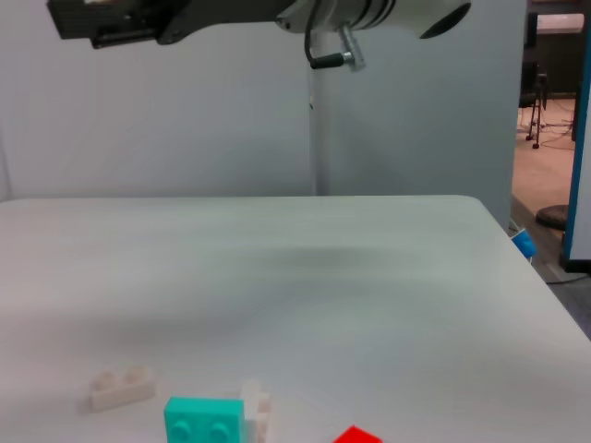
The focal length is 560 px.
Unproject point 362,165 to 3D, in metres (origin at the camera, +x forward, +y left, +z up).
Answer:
(0.736, -0.094, 0.078)

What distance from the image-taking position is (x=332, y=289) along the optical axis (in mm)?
420

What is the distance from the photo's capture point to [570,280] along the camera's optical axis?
7.522 feet

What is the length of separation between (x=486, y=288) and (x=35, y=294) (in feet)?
1.109

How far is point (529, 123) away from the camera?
550.2cm

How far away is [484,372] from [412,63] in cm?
48.5

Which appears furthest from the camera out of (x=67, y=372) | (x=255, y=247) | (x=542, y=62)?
(x=542, y=62)

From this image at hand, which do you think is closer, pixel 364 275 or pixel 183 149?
pixel 364 275

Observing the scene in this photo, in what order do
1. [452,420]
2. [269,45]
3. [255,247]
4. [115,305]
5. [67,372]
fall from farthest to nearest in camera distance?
[269,45]
[255,247]
[115,305]
[67,372]
[452,420]

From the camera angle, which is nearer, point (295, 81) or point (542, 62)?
point (295, 81)

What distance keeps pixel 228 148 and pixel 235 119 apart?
0.038m

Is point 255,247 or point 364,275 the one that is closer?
point 364,275

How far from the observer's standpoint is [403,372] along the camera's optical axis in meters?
0.309

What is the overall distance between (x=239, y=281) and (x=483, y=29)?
463 millimetres

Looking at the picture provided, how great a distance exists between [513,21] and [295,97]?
27.9 centimetres

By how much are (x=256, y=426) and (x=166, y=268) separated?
245 millimetres

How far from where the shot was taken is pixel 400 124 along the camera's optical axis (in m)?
0.722

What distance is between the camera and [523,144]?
5.175 metres

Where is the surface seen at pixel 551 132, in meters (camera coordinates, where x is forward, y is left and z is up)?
(5.426, -2.495, 0.889)

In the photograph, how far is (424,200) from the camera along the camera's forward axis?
65.6cm

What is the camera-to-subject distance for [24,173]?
74.1 centimetres

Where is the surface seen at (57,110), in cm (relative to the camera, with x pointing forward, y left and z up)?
(71.3, 29.2, 14.5)

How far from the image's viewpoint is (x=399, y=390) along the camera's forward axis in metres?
0.292
